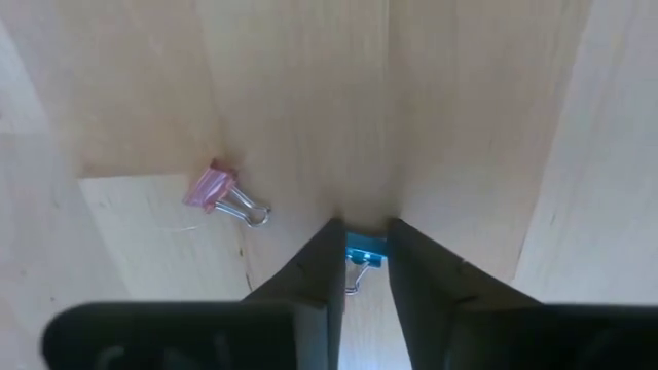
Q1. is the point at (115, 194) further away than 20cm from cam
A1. No.

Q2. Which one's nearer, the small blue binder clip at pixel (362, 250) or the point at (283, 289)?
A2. Looks like the point at (283, 289).

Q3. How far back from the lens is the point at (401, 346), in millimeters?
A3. It's roughly 126mm from the lens.

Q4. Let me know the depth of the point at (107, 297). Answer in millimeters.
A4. That's 115mm.

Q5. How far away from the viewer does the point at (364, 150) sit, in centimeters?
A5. Depth: 8.8cm.

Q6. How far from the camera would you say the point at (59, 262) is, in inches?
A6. About 4.2in.

